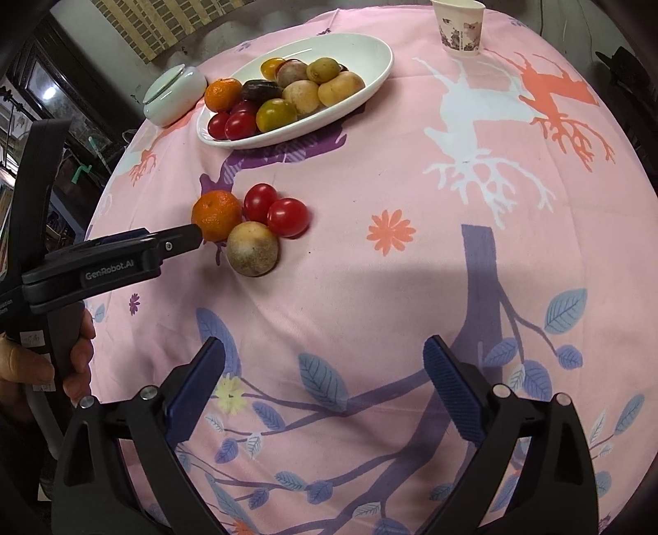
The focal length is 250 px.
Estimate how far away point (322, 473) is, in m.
0.129
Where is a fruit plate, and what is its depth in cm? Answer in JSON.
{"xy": [366, 56], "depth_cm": 23.2}
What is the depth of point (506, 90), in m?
0.167
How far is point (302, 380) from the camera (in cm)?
15.7
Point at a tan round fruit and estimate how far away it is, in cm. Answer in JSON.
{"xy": [252, 246], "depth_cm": 17.1}
